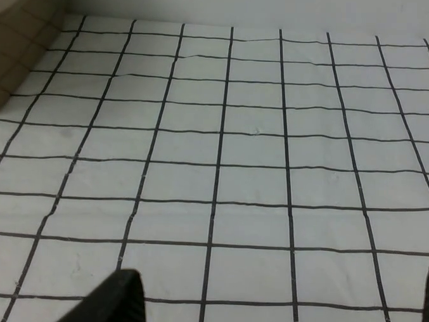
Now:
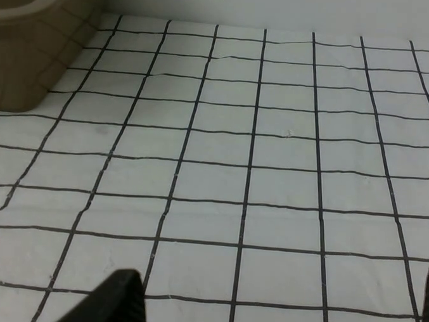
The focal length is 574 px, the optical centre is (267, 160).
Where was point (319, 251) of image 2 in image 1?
[289, 247]
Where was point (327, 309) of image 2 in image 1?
[297, 304]
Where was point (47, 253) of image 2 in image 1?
[12, 259]
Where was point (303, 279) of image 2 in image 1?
[273, 276]
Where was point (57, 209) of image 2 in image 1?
[21, 214]
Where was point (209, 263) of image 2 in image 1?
[178, 263]
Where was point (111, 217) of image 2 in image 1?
[77, 220]
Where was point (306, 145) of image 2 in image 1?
[274, 142]
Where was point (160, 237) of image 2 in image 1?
[127, 239]
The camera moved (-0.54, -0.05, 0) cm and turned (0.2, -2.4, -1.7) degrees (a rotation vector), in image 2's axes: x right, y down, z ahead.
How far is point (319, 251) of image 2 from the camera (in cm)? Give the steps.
Same point in image 1: (289, 247)
Lens distortion: small
Corrected for the turn = (289, 247) rotated by (-0.2, 2.4, 1.7) degrees = (311, 250)
Shift in x = 311 - 319 = -8 px, too small to triangulate
Depth by eye ~ 33.0 cm
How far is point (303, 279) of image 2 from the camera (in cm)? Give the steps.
Same point in image 1: (273, 276)
Lens distortion: small
Corrected for the turn = (273, 276) rotated by (-0.2, 2.4, 1.7) degrees = (294, 279)
Shift in x = 294 - 303 = -9 px, too small to triangulate
Depth by eye ~ 31.2 cm
